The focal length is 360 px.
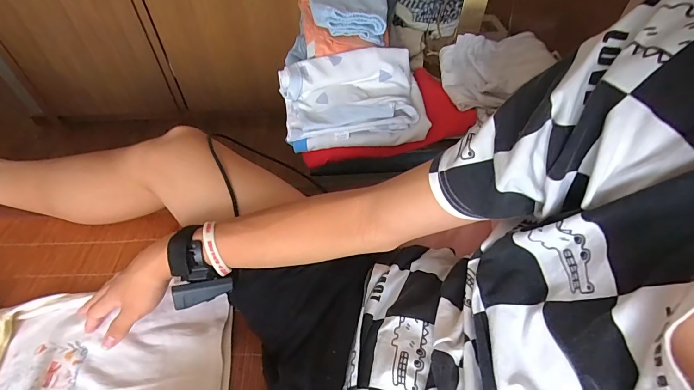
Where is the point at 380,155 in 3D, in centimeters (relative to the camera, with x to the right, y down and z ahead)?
(5.8, -7.1, 63.1)

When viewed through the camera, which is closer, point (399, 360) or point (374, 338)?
point (399, 360)

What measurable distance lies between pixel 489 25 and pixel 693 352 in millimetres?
1007

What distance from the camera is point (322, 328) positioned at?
0.36 metres

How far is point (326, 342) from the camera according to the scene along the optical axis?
33.9 centimetres

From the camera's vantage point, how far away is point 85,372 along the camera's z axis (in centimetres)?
45.4

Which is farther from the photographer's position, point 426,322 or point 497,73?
point 497,73

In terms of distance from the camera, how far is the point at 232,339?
0.49 meters

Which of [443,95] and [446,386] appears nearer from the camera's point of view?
[446,386]

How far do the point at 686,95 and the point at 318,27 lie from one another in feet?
1.88

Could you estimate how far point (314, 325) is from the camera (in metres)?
0.37

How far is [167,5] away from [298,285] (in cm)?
127.9

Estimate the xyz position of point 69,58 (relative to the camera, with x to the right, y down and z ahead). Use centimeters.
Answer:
(-108.8, -53.4, 140.0)

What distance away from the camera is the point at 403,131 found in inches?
23.81

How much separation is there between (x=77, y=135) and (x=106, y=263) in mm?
1452

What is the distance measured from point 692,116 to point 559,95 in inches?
2.45

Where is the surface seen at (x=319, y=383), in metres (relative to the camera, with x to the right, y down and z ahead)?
(-0.023, 0.162, 0.307)

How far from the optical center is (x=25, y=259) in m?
0.57

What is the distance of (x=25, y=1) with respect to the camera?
1.23 meters

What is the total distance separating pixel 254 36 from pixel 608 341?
1415mm

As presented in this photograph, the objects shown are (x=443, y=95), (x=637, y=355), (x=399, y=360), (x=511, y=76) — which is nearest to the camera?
(x=637, y=355)

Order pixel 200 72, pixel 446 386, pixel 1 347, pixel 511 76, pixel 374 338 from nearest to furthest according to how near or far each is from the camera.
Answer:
pixel 446 386 < pixel 374 338 < pixel 1 347 < pixel 511 76 < pixel 200 72

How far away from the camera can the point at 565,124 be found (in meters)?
0.23
